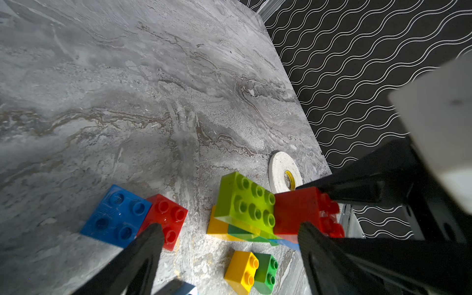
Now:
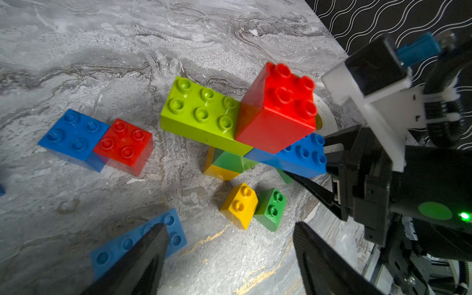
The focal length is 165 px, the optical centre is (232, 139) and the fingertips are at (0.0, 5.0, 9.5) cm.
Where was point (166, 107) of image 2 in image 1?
[233, 206]
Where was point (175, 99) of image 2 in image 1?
[240, 200]
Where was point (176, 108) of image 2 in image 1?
[241, 210]
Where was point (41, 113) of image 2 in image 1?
[51, 169]
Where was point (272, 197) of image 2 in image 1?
[269, 265]
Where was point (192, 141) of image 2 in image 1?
[204, 204]
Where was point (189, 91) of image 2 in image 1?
[247, 190]
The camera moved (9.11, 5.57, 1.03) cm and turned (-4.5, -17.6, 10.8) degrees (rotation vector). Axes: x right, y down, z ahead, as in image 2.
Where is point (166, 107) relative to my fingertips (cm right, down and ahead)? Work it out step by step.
Match in image 1: (233, 206)
Lens distortion: small
With the camera's turn undone = (233, 206) rotated by (4.5, 17.6, -10.8) degrees = (296, 189)
Shift in x = 296 - 166 = 130 px
Pixels from centre = 296 - 232 = 64 px
Depth = (focal length * move right - pixels from centre * move ahead) / shift = (165 * 9.11 - 64 * 1.03) / 130 = (1503.15 - 65.92) / 130 = 1437.23 / 130 = 11.1 cm
Right of the camera = (x - centre x) * depth / focal length = (166 - 232) * 11.1 / 165 = -4.4 cm
Down from the camera = (y - centre y) * depth / focal length = (107 - 139) * 11.1 / 165 = -2.2 cm
From the fingertips = (right, down, depth) - fingertips = (-4.4, -2.2, 11.1) - (0.0, 5.0, 9.5) = (-4.4, -7.2, 1.6) cm
If I closed now, would that point be between the fingertips? no
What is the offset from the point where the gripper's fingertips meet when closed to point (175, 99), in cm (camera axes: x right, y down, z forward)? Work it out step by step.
Match in image 1: (240, 200)
Lens distortion: small
With the camera's turn undone = (240, 200) rotated by (4.5, 17.6, -10.8) degrees = (303, 182)
Shift in x = 303 - 175 = 128 px
Pixels from centre = 303 - 232 = 71 px
Depth = (focal length * move right - pixels from centre * move ahead) / shift = (165 * 9.11 - 71 * 1.03) / 128 = (1503.15 - 73.13) / 128 = 1430.02 / 128 = 11.2 cm
Right of the camera = (x - centre x) * depth / focal length = (175 - 232) * 11.2 / 165 = -3.9 cm
Down from the camera = (y - centre y) * depth / focal length = (99 - 139) * 11.2 / 165 = -2.7 cm
From the fingertips = (right, down, depth) - fingertips = (-3.9, -2.7, 11.2) - (0.0, 5.0, 9.5) = (-3.9, -7.7, 1.7) cm
If I closed now, would that point be between the fingertips? no
